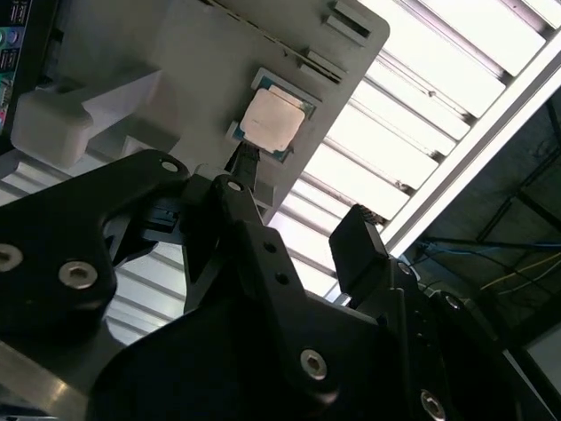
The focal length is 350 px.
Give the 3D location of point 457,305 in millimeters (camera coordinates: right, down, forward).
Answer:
(58, 31, 114)

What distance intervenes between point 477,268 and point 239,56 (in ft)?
4.457

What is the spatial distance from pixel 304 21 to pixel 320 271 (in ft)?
0.789

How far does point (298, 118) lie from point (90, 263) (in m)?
0.234

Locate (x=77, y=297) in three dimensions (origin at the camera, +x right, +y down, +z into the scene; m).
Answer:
(-0.035, 0.015, 0.060)

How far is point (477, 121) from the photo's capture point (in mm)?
301

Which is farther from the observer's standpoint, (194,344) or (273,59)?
(273,59)

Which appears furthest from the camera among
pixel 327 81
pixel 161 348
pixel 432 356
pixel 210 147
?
pixel 210 147

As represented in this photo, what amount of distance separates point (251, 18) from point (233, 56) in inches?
1.20

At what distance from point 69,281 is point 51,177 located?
1.061 ft

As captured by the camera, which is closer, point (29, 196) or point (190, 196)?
point (29, 196)

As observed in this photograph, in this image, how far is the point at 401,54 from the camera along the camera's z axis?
0.276 m

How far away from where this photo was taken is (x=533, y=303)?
1.432 m

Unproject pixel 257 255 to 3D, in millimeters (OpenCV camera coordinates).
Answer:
(-5, 11, 84)

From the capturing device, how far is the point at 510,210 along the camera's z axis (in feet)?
4.018

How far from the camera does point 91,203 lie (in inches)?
3.16

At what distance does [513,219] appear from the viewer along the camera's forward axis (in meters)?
1.239

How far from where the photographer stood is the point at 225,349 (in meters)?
0.069

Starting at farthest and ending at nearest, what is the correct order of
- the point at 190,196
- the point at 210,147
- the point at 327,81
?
1. the point at 210,147
2. the point at 327,81
3. the point at 190,196

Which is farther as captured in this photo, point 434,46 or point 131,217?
point 434,46

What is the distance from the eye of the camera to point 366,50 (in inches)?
10.52

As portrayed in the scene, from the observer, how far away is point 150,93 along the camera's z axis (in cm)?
28.2

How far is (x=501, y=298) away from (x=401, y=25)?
1489 mm
